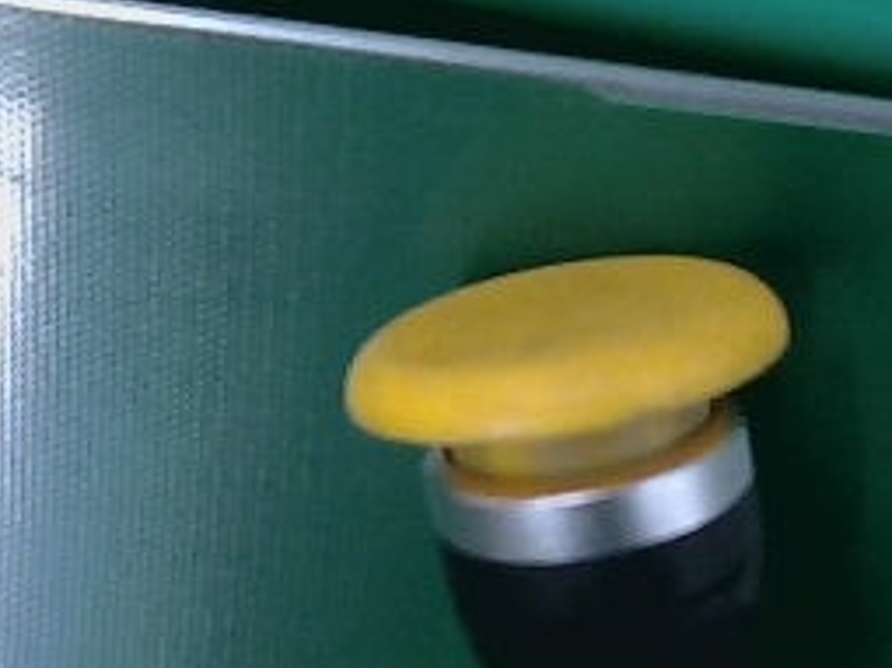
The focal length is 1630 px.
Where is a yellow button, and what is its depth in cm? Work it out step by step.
Position in the image: (582, 361)
Edges: (346, 395), (789, 332)
Size in the image = sqrt((789 - 346)**2 + (395 - 332)**2) = 447 px
Actual size ~ 4.1 cm
Depth = focal length * actual size / size in the image = 1630 * 4.1 / 447 = 15.0 cm
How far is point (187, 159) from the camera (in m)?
0.158
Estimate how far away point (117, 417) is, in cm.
16.4
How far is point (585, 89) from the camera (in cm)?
15.7
